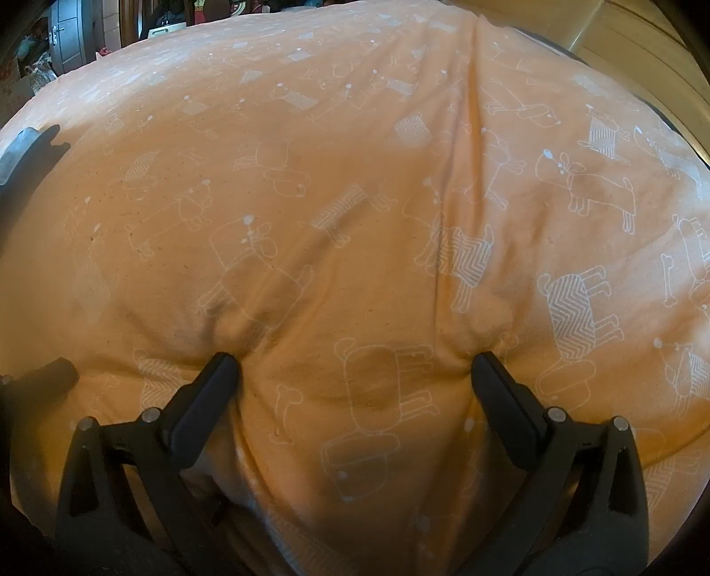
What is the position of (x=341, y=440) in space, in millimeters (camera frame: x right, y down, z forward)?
(-4, 64, 93)

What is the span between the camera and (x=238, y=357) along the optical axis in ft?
0.350

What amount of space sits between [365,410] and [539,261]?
11.4 centimetres

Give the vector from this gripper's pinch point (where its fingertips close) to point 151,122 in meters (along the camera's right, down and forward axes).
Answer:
(-0.187, -0.182, 0.039)

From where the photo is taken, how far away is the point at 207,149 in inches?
6.00

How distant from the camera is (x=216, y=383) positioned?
0.296 feet

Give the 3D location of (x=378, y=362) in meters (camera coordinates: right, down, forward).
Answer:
(0.011, 0.034, 0.105)

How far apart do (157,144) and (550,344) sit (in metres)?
0.289

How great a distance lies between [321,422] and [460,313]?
75 millimetres

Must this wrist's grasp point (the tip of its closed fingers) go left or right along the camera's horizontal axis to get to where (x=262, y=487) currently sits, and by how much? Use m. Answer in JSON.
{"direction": "left", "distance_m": 0.037}

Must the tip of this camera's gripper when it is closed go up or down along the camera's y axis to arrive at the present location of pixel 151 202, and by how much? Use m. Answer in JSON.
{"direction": "up", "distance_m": 0.081}

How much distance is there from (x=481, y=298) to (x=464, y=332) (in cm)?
1.9

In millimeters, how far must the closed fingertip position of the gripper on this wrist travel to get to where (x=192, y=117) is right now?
226

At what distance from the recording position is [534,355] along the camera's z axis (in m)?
0.104

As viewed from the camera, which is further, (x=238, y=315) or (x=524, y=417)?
(x=238, y=315)

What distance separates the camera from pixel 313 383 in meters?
0.102

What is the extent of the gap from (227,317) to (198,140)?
0.141 m

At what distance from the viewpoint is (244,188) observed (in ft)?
0.446

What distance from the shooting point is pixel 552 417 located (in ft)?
0.190

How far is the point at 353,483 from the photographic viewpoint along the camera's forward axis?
0.086 m

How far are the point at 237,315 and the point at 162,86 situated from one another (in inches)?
13.64

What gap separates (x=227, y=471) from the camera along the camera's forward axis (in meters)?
0.082

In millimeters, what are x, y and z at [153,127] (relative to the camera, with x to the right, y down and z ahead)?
(-176, -134, 164)

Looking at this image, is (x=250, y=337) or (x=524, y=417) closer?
(x=524, y=417)
